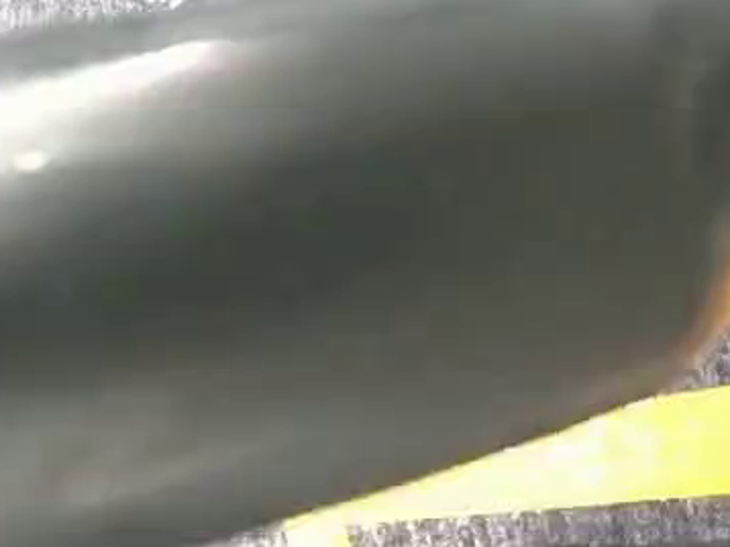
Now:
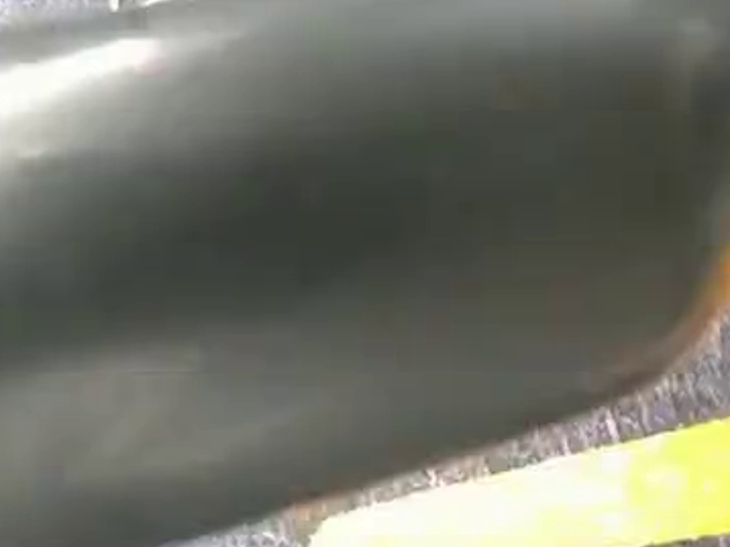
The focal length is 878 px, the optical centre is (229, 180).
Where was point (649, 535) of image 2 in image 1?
[618, 493]
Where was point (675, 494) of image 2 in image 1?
[650, 457]
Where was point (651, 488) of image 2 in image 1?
[627, 449]
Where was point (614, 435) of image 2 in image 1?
hidden
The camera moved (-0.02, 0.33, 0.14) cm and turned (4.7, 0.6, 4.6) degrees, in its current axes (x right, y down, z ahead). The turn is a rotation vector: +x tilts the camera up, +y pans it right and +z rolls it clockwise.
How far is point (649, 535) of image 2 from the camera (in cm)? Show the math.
Match in image 1: (618, 493)
Lens distortion: small
Corrected for the turn = (618, 493) rotated by (-4.7, -0.6, -4.6) degrees = (647, 542)
Disparity in y = 542 − 535 = 7 px, too small to triangulate
Depth ≈ 51.3 cm
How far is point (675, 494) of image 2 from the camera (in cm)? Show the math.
Match in image 1: (650, 457)
Lens distortion: small
Corrected for the turn = (650, 457) rotated by (-4.7, -0.6, -4.6) degrees = (675, 501)
Disparity in y = 501 − 494 = 7 px, too small to triangulate
Depth ≈ 50.7 cm
